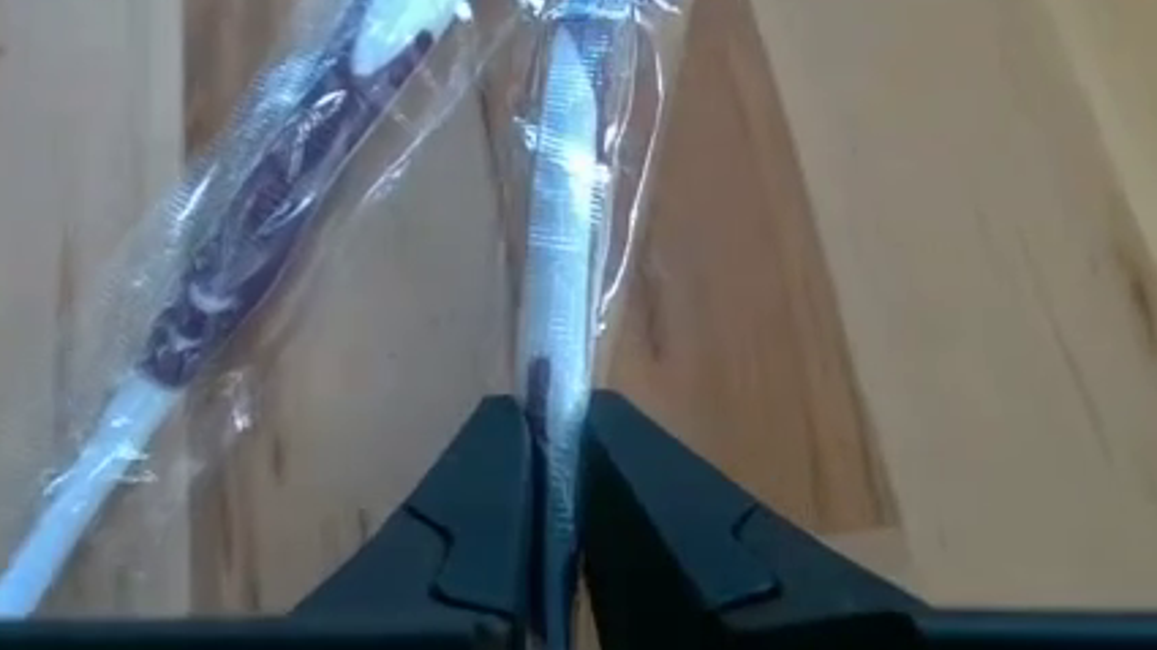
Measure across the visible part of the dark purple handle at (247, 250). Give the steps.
Physical size ≈ 5.1 cm
Endpoints: (164, 382), (358, 77)
Size in pixels = √((358 − 164)² + (382 − 77)²) = 361 px
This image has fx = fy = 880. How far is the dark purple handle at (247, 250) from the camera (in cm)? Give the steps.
Depth = focal length × physical size / size in pixels = 880 × 5.1 / 361 = 12.4 cm
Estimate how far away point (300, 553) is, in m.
0.108
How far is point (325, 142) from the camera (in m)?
0.126
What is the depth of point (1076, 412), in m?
0.111
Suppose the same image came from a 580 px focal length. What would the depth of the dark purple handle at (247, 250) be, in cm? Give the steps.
Depth = focal length × physical size / size in pixels = 580 × 5.1 / 361 = 8.2 cm
